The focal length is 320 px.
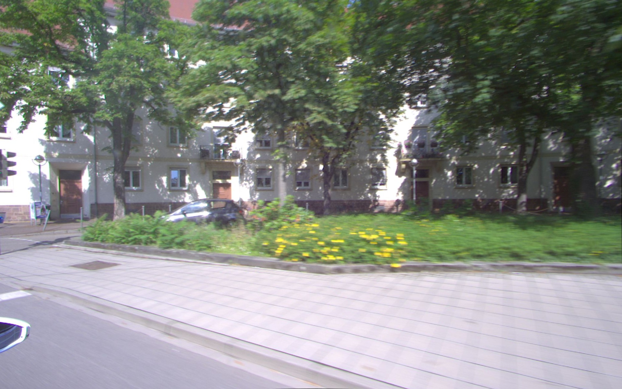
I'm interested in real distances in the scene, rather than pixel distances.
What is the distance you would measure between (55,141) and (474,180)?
28.5 m

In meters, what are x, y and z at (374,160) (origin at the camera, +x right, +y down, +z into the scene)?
(4.96, -2.97, 25.00)

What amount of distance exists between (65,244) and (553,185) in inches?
1101

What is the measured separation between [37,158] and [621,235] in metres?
24.0

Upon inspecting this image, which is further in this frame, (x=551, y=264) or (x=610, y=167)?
(x=610, y=167)

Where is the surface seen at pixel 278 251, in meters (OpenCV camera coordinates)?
(-0.64, 0.96, 6.25)

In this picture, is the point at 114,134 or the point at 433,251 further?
the point at 114,134

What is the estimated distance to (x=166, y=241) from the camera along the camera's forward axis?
27.6ft

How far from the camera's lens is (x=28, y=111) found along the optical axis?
1545 centimetres

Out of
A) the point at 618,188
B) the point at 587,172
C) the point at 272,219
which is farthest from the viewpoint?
the point at 618,188

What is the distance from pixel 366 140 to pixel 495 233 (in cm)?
1965

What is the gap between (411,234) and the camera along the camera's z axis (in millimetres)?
6238

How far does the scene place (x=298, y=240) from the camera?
634 cm

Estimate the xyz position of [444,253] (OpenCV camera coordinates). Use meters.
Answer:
(2.35, 0.89, 5.59)

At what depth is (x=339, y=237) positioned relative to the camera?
603cm

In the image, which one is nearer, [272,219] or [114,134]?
[272,219]

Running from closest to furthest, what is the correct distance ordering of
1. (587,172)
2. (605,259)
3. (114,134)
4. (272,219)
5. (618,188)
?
(605,259), (272,219), (587,172), (114,134), (618,188)

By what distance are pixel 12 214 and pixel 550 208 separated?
3451 cm

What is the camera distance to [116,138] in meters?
18.1

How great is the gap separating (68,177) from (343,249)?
22.5m

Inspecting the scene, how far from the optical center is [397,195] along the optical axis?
81.7ft

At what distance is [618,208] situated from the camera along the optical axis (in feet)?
55.5

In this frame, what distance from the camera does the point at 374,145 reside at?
25.2 m
